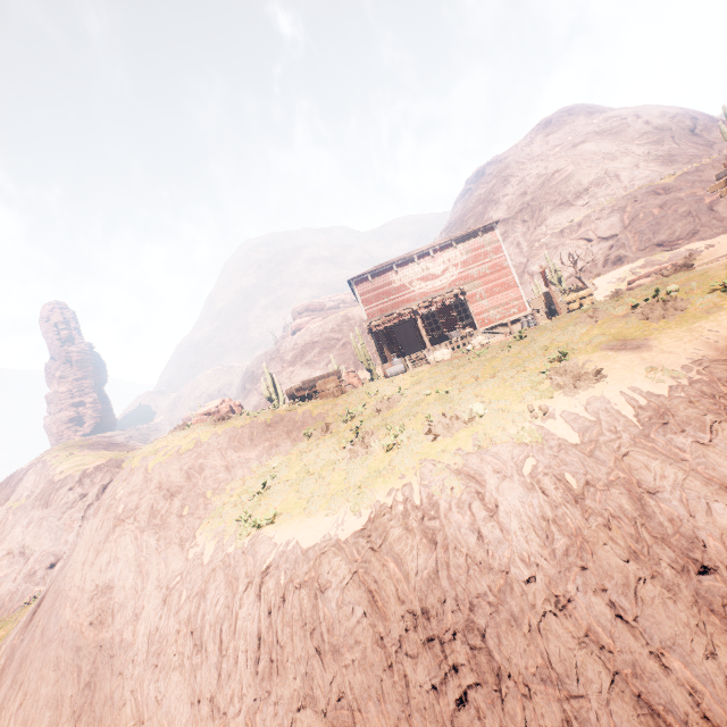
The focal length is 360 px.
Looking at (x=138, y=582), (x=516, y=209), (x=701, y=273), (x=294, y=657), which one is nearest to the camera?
(x=294, y=657)

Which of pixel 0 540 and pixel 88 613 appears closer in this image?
pixel 88 613

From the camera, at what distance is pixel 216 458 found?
16.0 metres

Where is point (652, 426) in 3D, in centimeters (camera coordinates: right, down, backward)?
(586, 128, -737)

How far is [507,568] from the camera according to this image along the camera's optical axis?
22.2 feet

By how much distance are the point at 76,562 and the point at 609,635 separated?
16738 mm

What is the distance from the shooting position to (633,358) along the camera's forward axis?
9594 mm

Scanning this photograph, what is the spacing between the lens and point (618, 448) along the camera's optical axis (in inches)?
290

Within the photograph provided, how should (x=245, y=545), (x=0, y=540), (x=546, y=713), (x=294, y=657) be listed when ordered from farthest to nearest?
(x=0, y=540) > (x=245, y=545) > (x=294, y=657) > (x=546, y=713)

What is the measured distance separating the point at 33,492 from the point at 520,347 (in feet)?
171

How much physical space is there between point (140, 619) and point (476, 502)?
10475 mm

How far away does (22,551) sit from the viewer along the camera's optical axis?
32.4 m

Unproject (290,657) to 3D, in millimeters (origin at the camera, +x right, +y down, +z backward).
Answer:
(-1544, 6188, -7660)

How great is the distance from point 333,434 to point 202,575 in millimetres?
6589

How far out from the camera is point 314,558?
847 cm

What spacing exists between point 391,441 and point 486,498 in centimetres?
431

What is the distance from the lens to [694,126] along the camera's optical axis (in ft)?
151

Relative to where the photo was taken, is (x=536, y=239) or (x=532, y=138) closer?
(x=536, y=239)

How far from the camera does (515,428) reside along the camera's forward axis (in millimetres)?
8953

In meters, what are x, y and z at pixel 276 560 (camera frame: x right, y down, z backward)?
(-2.15, 4.88, -8.99)

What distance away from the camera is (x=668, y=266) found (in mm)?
18656

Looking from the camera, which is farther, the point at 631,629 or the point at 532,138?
the point at 532,138

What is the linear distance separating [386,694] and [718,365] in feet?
31.7
